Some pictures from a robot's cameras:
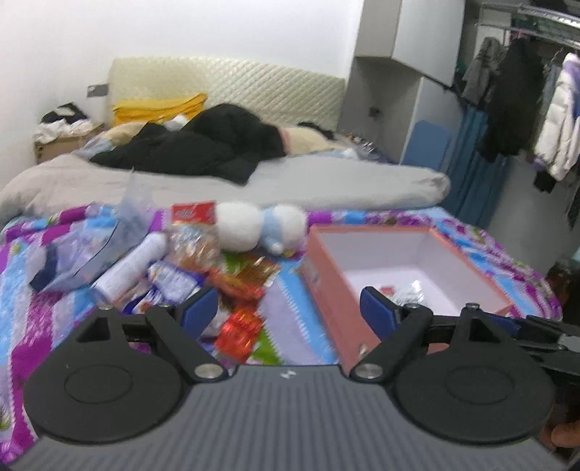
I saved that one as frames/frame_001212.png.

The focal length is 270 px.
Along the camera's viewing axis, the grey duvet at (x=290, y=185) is 34.3 in out.
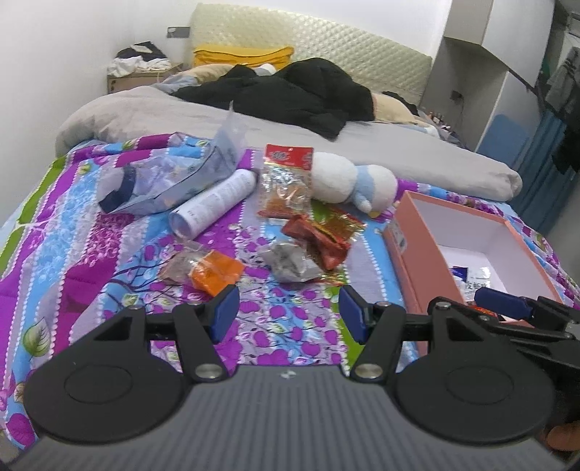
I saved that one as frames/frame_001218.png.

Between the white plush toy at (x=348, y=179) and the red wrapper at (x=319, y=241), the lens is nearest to the red wrapper.
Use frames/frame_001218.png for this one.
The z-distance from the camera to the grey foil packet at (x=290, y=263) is 17.1 in.
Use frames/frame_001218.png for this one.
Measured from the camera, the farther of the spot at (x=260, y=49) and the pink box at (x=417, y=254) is the spot at (x=260, y=49).
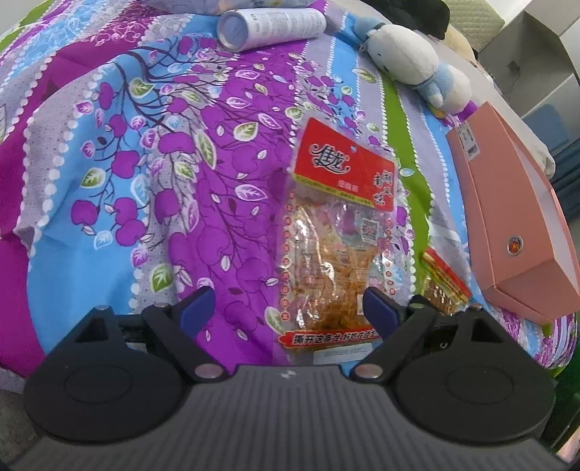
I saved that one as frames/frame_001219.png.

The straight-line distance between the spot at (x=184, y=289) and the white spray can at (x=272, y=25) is 12.7 in.
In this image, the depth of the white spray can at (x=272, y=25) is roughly 10.8 in.
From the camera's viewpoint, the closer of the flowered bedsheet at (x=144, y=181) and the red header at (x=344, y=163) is the flowered bedsheet.
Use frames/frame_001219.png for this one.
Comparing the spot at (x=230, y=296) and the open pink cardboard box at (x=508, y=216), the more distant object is the open pink cardboard box at (x=508, y=216).
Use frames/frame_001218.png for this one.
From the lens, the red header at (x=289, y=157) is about 21.7 in away.
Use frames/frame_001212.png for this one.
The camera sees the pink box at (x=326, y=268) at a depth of 18.1 in.
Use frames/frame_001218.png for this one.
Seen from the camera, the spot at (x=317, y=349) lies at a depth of 12.7 in.
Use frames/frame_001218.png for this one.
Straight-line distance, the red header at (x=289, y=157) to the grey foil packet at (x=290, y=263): 9.2 in.
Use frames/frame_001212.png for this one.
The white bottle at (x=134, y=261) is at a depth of 17.5 in.
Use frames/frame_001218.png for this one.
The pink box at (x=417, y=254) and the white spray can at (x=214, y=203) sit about 14.0 in from each other.
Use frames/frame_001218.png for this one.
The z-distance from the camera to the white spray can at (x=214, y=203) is 18.0 in.
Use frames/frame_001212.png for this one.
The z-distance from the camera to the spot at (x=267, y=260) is 23.6 in.
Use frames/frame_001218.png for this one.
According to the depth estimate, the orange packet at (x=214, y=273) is 14.4 in from the camera.
